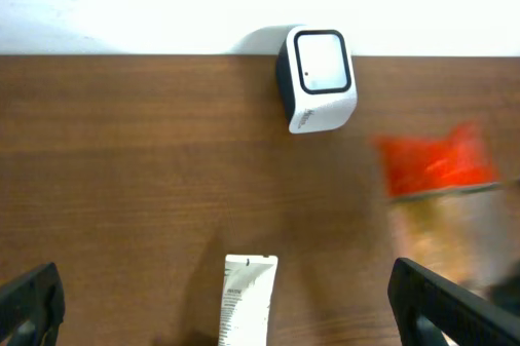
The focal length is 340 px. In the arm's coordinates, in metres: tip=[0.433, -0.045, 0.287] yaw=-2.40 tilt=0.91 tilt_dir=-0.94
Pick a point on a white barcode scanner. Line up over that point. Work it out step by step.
White barcode scanner: at (314, 65)
Where the gripper would land: (187, 311)
Error right in the picture ≈ 0.148 m
Error up in the picture ≈ 0.300 m
Picture right, in the arm's axes = (cos(yaw), sin(yaw)) = (cos(-2.40), sin(-2.40)) = (-0.737, -0.675)
Picture up, in the arm's axes = (-sin(yaw), cos(yaw)) = (0.675, -0.737)
Move = error right * picture right + error up * picture up = 0.148 * (-0.737, -0.675) + 0.300 * (0.675, -0.737) = (0.093, -0.321) m
Goal = tip + move = (0.433, -0.045) + (0.093, -0.321) = (0.526, -0.366) m
Length of the move = sqrt(0.093^2 + (-0.321)^2) = 0.334 m
Lined up before the move (within 0.02 m)? 0.334 >= 0.02, so no
